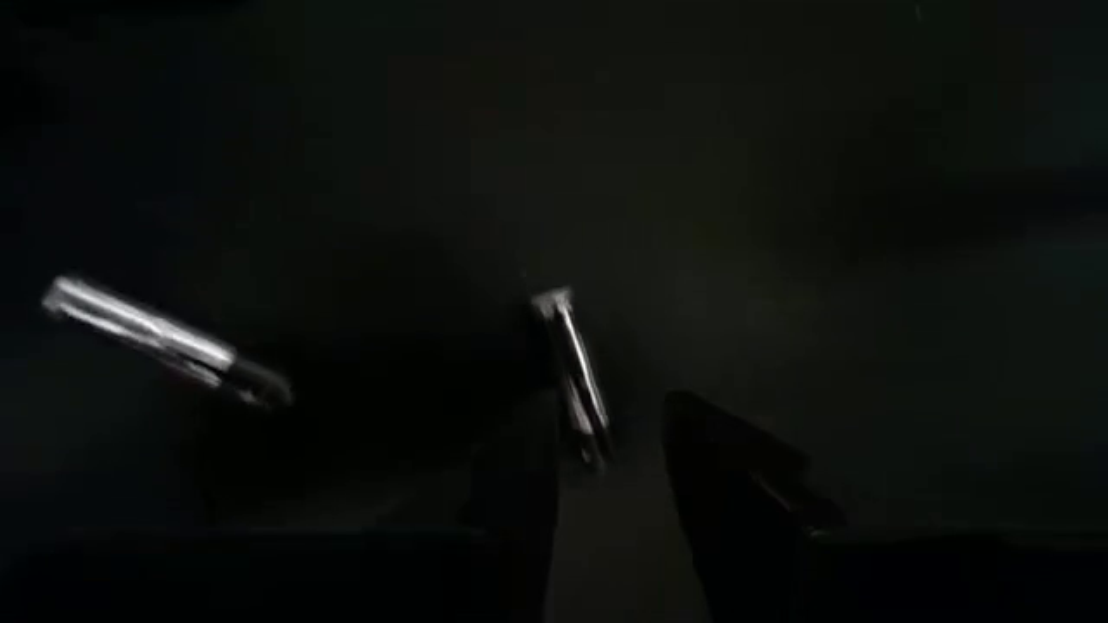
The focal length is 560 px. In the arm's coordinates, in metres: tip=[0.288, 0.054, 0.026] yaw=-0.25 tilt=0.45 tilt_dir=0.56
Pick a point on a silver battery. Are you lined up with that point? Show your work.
Silver battery: at (572, 374)
Where the gripper would land: (572, 397)
Gap right in the image ≈ 0.000 m
Gap up in the image ≈ 0.005 m
Image right, in the arm's axes = (cos(yaw), sin(yaw)) = (cos(-0.25), sin(-0.25)) = (0.969, -0.247)
Image up, in the arm's axes = (-sin(yaw), cos(yaw)) = (0.247, 0.969)
Move = gap right × image right + gap up × image up = 0.000 × (0.969, -0.247) + 0.005 × (0.247, 0.969) = (0.001, 0.005) m
New position = tip + move = (0.288, 0.054) + (0.001, 0.005) = (0.289, 0.059) m
Distance to move = √(0.001² + 0.005²) = 0.005 m
Lined up (within 0.02 m)? 0.005 < 0.02, so yes
